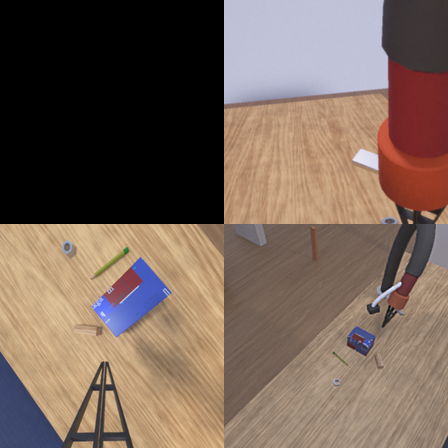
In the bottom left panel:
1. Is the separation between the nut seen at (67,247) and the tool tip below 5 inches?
no
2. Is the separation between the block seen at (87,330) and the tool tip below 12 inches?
yes
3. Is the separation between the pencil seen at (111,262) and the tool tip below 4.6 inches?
no
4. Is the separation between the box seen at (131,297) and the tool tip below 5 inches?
yes
